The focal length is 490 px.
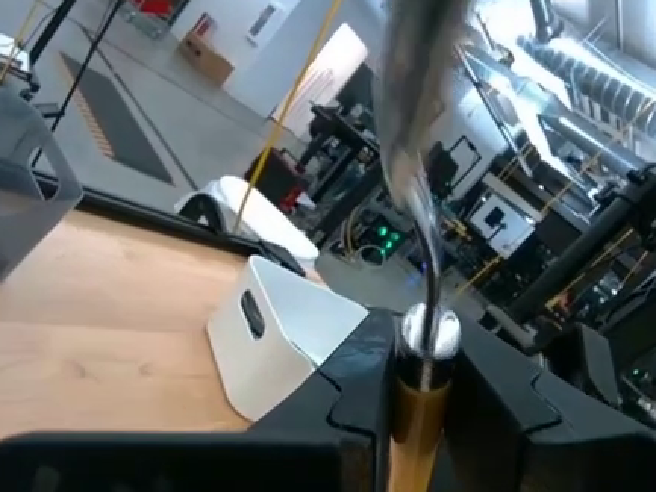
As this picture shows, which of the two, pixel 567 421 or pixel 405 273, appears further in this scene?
pixel 405 273

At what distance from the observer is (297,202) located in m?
3.885

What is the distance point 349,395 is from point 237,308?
39.0cm

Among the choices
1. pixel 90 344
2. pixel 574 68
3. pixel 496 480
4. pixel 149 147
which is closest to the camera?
pixel 496 480

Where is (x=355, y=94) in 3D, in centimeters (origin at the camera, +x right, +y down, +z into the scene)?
(25.1, -136.5, 441.7)

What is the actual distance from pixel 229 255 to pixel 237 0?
585.1 cm

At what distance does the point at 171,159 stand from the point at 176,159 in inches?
1.91

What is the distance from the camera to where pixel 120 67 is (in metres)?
4.463

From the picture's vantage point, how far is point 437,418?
0.276 feet

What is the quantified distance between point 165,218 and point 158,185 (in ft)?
8.480

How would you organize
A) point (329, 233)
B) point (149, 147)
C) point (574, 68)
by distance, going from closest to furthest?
point (149, 147) → point (329, 233) → point (574, 68)

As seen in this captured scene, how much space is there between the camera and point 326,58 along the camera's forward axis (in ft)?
16.828

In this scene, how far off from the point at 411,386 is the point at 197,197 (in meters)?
0.614

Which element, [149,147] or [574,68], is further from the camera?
[574,68]

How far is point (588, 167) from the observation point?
4475 mm

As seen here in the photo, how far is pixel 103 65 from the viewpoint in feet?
13.584

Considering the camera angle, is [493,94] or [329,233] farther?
[493,94]

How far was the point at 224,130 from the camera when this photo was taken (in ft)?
17.108

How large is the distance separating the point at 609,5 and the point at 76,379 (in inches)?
174.09

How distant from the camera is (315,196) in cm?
399.0

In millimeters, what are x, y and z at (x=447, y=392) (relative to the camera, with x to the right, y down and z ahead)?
(21, 25, 83)

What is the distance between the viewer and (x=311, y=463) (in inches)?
1.38

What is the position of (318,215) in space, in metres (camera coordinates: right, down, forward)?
(-0.066, -0.244, 3.966)
